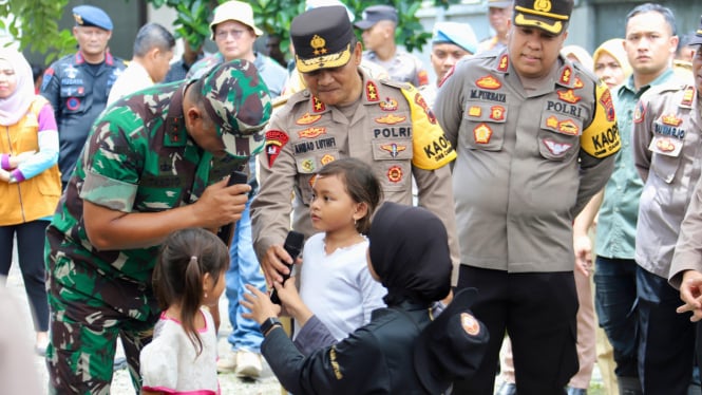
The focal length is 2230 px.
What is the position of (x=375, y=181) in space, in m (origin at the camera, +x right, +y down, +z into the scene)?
(0.09, -0.06, 8.37)

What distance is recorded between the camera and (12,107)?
48.3 feet

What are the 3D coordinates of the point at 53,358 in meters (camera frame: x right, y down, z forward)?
(-1.14, 0.62, 8.55)

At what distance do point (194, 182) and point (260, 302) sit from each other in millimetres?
781

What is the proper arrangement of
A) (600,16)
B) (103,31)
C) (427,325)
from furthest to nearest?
(600,16)
(103,31)
(427,325)

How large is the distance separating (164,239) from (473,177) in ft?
7.36

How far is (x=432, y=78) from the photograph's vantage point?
108 ft

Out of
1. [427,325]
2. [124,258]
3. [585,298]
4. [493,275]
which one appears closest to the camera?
[427,325]

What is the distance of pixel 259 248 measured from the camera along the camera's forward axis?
869cm

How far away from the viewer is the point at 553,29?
9617 millimetres

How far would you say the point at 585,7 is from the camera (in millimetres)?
31125

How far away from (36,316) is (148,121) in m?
7.46

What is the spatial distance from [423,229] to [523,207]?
9.23ft

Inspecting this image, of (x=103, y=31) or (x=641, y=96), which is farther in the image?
(x=103, y=31)

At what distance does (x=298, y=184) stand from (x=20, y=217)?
6059mm

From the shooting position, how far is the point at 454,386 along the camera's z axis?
33.9ft

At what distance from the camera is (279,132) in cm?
891

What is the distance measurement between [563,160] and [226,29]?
615 cm

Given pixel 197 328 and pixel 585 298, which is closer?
pixel 197 328

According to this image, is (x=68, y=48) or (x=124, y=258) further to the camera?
(x=68, y=48)

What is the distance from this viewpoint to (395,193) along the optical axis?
8844mm

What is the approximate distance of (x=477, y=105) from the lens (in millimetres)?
9961

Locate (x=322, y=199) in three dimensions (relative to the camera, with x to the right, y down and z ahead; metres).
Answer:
(-0.11, 0.01, 8.24)
